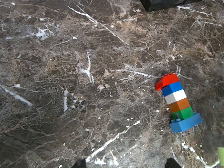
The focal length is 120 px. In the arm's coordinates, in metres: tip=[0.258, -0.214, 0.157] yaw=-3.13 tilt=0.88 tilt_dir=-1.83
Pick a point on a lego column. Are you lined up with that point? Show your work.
Lego column: at (178, 101)
Going straight down, the gripper lands at: (99, 153)
Offset right in the image ≈ 0.160 m
Offset up in the image ≈ 0.095 m
Image right, in the arm's axes = (cos(yaw), sin(yaw)) = (cos(-3.13), sin(-3.13)) = (-1.000, -0.012)
Image up, in the arm's axes = (-sin(yaw), cos(yaw)) = (0.012, -1.000)
Move = offset right × image right + offset up × image up = 0.160 × (-1.000, -0.012) + 0.095 × (0.012, -1.000) = (-0.159, -0.097) m
Target = tip + move = (0.258, -0.214) + (-0.159, -0.097) = (0.099, -0.311) m
Distance to move = √((-0.159)² + (-0.097)²) = 0.186 m
Lined up (within 0.02 m)? 0.186 ≥ 0.02, so no
